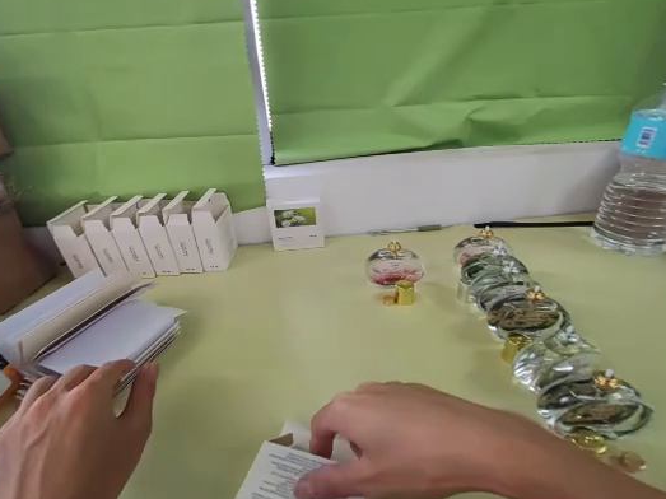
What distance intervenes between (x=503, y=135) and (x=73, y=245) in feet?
2.325

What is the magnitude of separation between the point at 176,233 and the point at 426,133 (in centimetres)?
44.3

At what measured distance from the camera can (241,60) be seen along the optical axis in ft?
1.467

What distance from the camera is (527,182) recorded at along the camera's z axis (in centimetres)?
65.1

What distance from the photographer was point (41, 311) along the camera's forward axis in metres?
0.393

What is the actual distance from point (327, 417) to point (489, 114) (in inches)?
24.65

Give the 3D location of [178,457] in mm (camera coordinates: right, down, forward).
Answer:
(-125, 211, 355)

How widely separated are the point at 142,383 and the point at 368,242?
402mm

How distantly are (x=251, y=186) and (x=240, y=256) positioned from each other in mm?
141

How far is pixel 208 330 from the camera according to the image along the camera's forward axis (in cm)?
46.8

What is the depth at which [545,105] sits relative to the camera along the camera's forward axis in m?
0.652

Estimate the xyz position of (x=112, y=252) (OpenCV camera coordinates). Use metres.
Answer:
(-0.301, 0.004, 0.530)

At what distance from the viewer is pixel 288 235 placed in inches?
23.63

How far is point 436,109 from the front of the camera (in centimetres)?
63.1

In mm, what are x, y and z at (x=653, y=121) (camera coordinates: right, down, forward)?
(365, -196, 457)

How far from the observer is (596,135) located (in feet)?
2.301

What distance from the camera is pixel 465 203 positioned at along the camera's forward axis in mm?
648

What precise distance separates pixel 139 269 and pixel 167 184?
162mm
